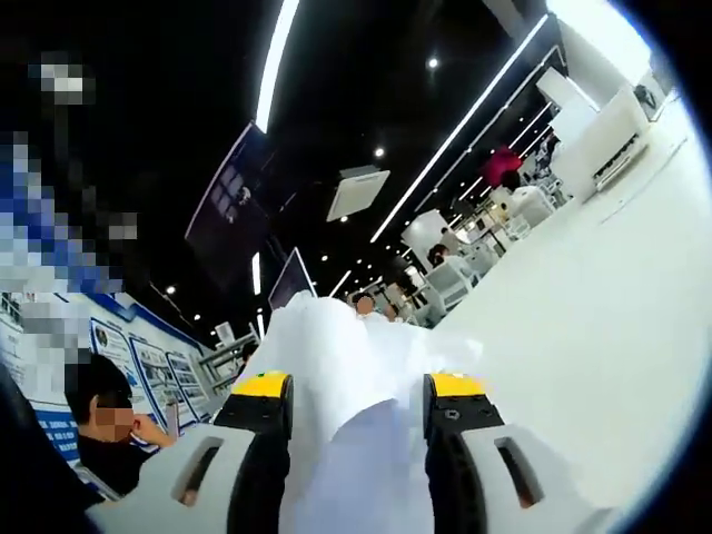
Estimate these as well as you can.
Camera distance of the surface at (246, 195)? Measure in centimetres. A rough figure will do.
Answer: 69 centimetres
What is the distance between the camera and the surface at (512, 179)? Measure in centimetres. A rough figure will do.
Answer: 201 centimetres
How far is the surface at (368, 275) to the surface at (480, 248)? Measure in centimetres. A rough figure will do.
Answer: 283 centimetres
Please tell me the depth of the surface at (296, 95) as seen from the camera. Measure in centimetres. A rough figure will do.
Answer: 176 centimetres
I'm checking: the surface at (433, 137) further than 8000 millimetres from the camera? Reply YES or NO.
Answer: NO
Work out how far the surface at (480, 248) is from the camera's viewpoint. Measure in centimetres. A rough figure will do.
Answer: 308 centimetres
